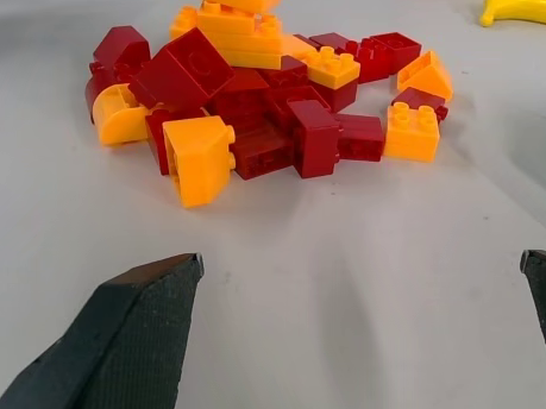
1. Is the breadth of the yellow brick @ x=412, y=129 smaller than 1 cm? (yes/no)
no
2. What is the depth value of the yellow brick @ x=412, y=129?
approximately 27.4 cm
